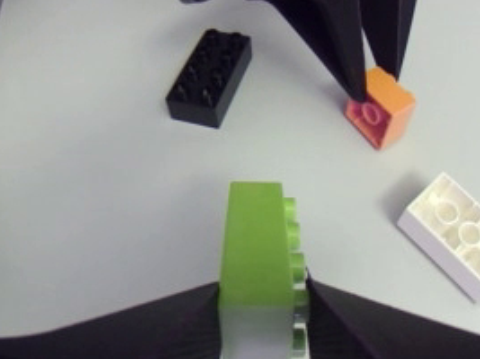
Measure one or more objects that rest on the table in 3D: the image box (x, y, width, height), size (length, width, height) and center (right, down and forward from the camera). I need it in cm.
- black toy brick: [165, 29, 87, 98], [6.0, 3.3, 2.3], [-1.7, -6.0, 24.4] cm

